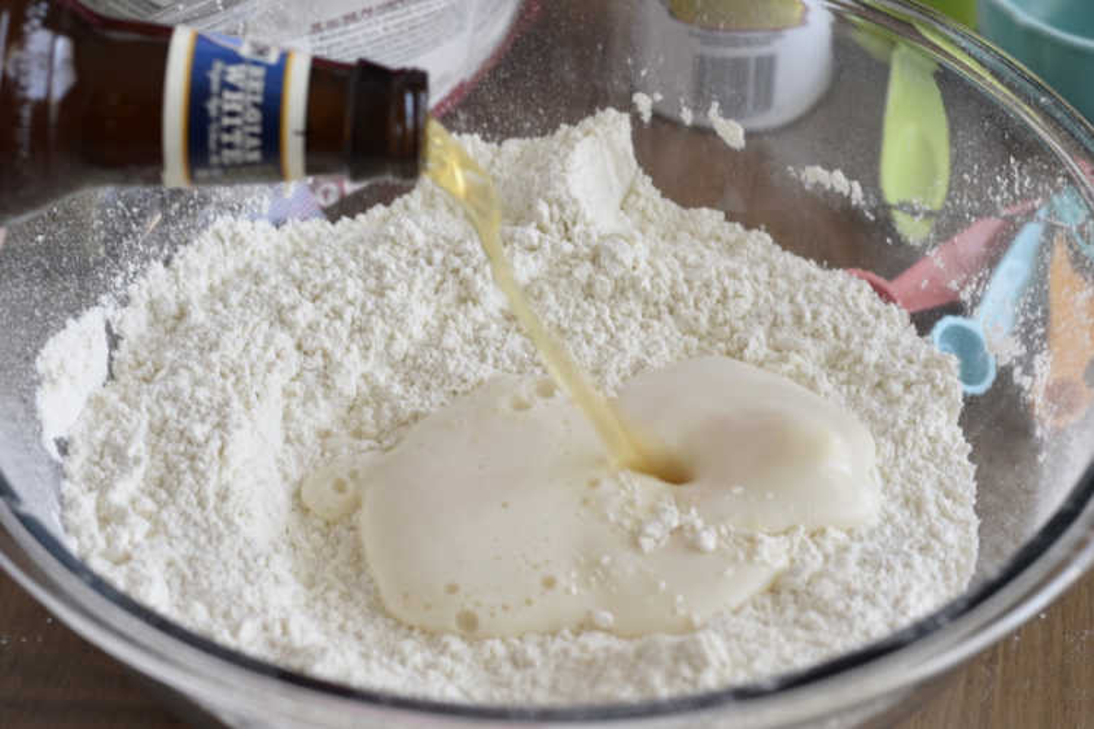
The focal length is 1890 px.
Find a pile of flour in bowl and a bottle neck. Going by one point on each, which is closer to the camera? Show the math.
Pile of flour in bowl: pixel (433, 337), depth: about 50.5 cm
Bottle neck: pixel (286, 115), depth: about 39.8 cm
Compare the depths: 39.8 < 50.5
Answer: bottle neck
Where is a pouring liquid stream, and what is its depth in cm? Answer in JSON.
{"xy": [537, 331], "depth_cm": 45.8}
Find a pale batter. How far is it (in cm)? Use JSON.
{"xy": [569, 511], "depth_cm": 44.4}
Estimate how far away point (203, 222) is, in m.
0.53
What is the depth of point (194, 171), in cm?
40.5
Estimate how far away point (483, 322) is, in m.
0.51
